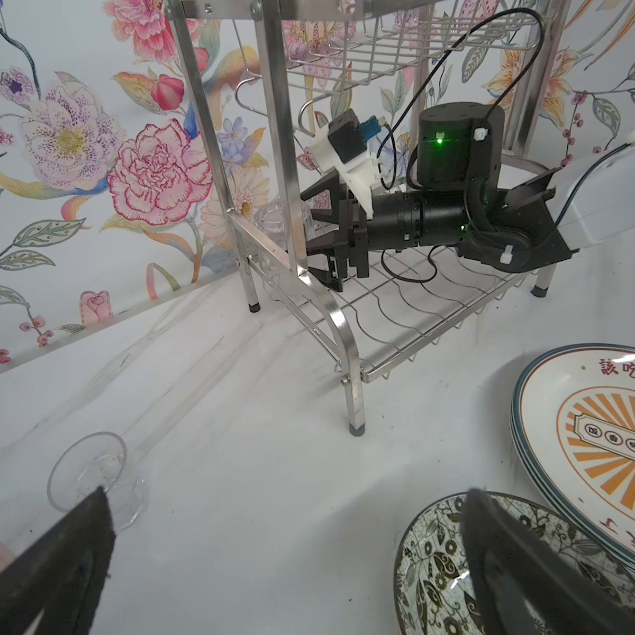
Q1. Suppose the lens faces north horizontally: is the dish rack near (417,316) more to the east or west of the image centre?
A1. East.

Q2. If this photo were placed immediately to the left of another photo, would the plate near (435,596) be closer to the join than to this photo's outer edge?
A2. Yes.

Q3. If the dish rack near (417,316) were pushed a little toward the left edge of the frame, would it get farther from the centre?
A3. No.

